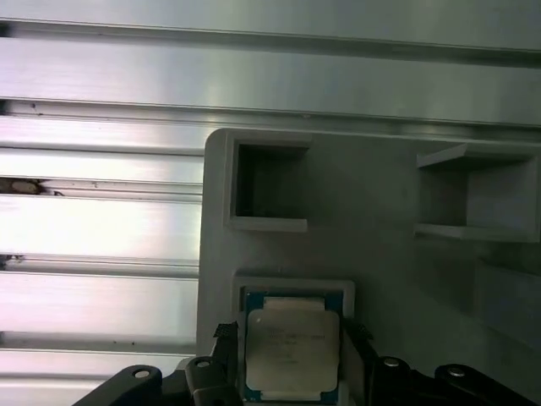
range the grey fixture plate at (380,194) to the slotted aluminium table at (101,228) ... 5.7 inches
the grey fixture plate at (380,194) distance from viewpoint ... 6.6 inches
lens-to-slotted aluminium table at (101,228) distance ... 6.8 inches
